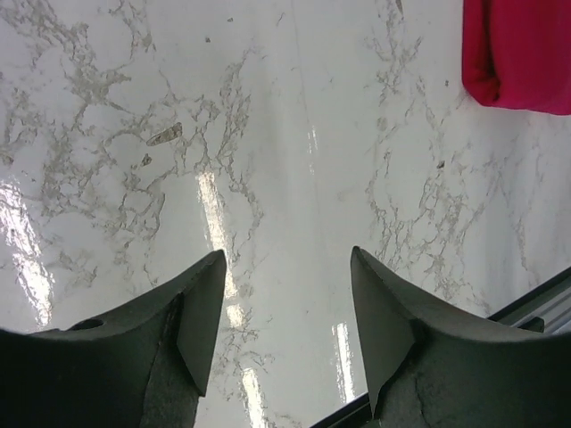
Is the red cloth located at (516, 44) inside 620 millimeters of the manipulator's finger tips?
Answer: yes
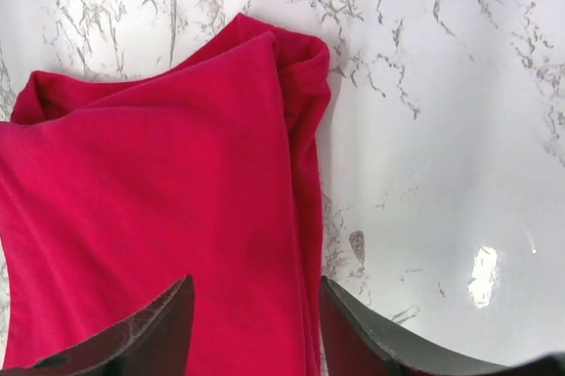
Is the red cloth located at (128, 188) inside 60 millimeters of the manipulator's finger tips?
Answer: no
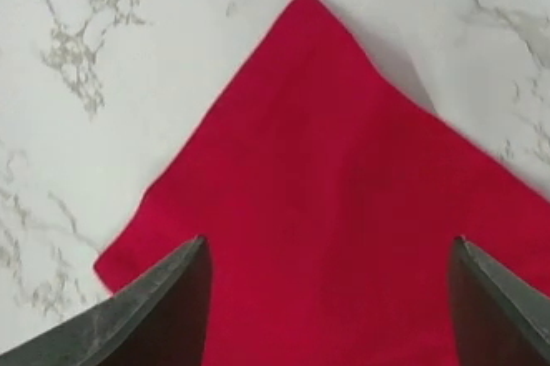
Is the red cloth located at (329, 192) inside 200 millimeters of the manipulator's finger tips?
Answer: yes
